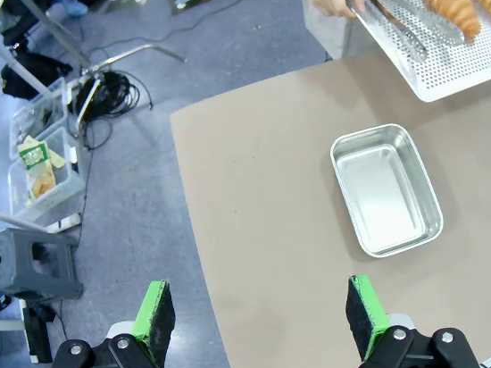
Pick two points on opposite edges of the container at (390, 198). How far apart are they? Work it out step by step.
Actual size: about 19.2 cm
Opposite edges: (366, 129), (407, 249)
Size in pixels = sqrt((407 - 366)^2 + (249 - 129)^2) = 127 px
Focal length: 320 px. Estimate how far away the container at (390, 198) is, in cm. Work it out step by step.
Depth = focal length * actual size / size in pixels = 320 * 19.2 / 127 = 48.4 cm
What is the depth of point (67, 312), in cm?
138.8
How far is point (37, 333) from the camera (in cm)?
131.0
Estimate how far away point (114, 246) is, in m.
1.452
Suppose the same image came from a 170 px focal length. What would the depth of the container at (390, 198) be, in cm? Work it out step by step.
Depth = focal length * actual size / size in pixels = 170 * 19.2 / 127 = 25.7 cm
